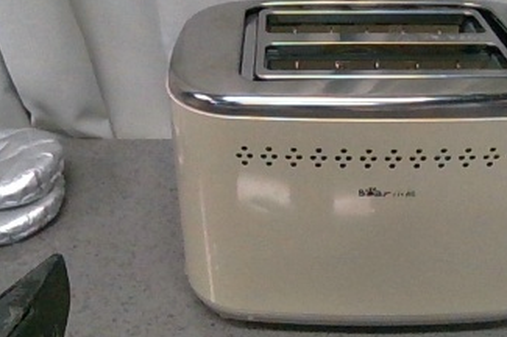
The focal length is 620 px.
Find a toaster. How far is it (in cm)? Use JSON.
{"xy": [379, 155], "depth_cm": 33.6}
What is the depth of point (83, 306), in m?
0.443
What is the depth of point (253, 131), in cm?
33.0
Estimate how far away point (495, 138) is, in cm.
33.2
